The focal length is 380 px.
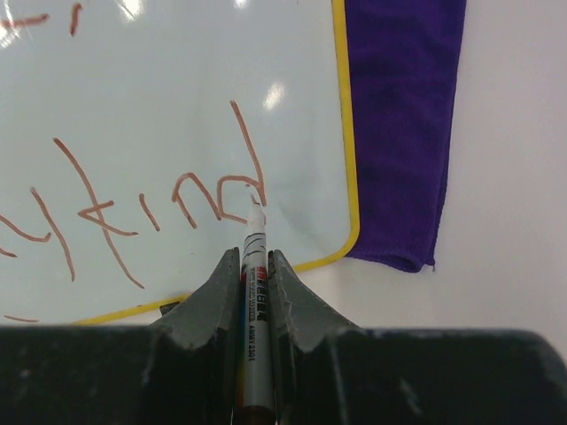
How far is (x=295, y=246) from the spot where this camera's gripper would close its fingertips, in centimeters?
12.2

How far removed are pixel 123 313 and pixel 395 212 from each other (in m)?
0.212

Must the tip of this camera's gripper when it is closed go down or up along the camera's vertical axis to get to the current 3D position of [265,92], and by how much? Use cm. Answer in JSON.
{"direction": "up", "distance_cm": 8.4}

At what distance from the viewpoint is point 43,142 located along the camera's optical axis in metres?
0.200

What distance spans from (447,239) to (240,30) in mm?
202

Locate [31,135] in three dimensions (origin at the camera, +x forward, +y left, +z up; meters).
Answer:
(0.197, 0.136, 0.041)

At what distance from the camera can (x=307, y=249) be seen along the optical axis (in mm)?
272

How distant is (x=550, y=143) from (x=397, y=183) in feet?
0.416

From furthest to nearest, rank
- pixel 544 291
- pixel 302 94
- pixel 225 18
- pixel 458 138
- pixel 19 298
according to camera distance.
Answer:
1. pixel 458 138
2. pixel 544 291
3. pixel 19 298
4. pixel 302 94
5. pixel 225 18

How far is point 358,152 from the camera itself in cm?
31.6

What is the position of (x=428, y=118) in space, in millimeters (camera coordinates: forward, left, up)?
(324, -119, 78)

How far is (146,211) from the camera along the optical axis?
23.3 centimetres

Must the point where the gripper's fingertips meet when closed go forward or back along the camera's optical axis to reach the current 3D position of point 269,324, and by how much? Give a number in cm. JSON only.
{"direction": "back", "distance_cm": 4.8}

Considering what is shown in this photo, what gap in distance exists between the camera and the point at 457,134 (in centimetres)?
32.2

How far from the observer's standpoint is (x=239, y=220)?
25.0cm

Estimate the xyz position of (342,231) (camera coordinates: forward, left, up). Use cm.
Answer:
(27.2, -4.1, -1.3)

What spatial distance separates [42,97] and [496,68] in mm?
356

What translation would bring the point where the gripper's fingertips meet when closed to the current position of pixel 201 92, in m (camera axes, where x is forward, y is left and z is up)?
(0.057, 0.034, 0.082)

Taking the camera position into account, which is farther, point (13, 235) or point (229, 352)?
point (13, 235)

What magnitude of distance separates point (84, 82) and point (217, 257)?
0.436 feet

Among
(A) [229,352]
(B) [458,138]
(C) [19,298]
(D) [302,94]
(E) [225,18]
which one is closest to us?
(A) [229,352]

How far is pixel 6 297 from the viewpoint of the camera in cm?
24.1

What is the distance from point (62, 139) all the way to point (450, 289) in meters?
0.262

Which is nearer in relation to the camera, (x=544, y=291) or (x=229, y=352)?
(x=229, y=352)

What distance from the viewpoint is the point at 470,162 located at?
31.1 cm

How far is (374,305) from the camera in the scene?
26.8 centimetres

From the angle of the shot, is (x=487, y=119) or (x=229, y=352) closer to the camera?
(x=229, y=352)
